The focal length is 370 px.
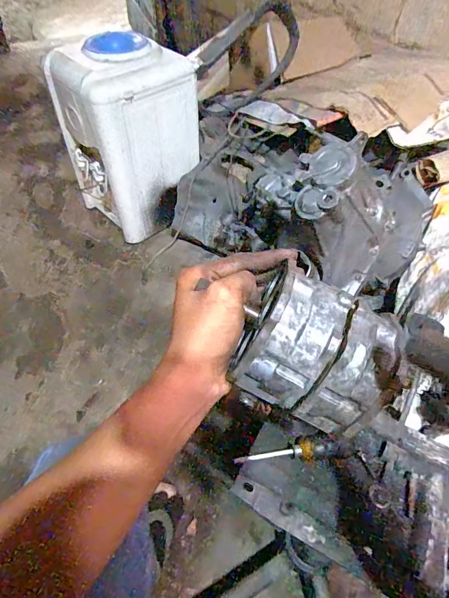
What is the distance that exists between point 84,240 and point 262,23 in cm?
86.6

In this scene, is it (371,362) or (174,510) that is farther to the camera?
(174,510)

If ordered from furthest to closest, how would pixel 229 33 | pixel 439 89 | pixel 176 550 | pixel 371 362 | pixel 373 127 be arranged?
pixel 229 33 > pixel 439 89 > pixel 373 127 > pixel 176 550 > pixel 371 362

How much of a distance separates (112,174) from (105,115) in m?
0.157

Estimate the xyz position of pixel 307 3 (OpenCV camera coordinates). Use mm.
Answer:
(334, -1192, 1486)

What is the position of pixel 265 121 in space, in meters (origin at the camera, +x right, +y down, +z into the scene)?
(0.118, -0.503, 1.046)

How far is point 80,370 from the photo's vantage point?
3.051 ft

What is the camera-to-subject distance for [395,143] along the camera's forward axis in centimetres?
92.6

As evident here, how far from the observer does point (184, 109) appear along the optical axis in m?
1.028

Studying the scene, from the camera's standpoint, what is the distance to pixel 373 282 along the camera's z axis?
0.922 meters

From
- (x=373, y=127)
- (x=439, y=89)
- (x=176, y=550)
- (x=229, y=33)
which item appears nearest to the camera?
(x=176, y=550)

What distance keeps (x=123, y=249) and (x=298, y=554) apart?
913 millimetres

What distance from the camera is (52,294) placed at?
106.0cm

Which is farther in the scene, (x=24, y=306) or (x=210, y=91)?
(x=210, y=91)

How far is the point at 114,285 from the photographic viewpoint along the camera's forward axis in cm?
108.3

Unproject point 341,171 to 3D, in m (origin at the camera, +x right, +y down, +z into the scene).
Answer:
(0.220, -0.239, 0.691)

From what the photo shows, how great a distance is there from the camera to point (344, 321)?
25.5 cm

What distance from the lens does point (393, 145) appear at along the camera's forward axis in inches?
36.59

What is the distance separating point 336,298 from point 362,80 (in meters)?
1.022

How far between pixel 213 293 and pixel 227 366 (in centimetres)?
5.8

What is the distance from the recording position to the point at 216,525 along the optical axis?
73.4cm

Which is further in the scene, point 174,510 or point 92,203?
point 92,203

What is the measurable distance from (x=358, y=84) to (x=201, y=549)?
1180 millimetres
